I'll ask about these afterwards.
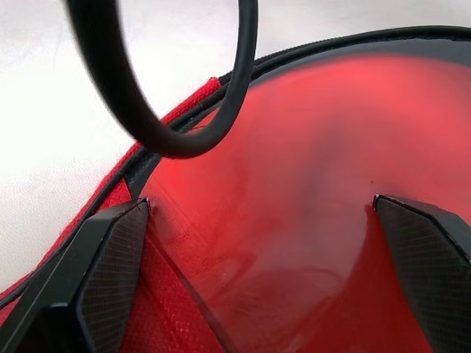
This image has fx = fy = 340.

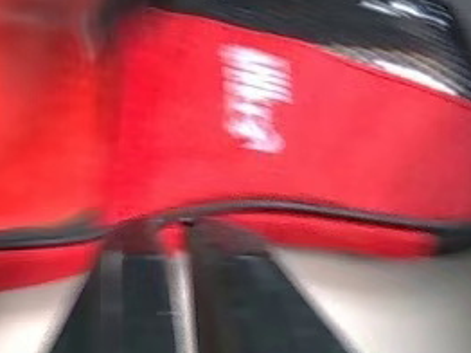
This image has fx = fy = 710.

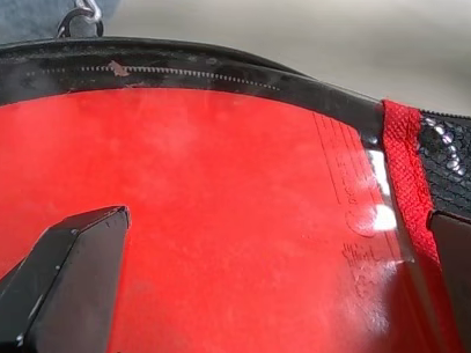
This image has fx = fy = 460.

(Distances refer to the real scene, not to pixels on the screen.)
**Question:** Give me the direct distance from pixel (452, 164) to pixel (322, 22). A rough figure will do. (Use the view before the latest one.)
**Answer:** around 6 cm

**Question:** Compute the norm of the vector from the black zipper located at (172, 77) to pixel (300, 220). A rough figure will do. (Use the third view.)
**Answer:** around 7 cm

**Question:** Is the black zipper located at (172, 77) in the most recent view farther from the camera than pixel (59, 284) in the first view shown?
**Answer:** yes

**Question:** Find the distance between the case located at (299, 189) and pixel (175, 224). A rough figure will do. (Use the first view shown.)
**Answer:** around 4 cm

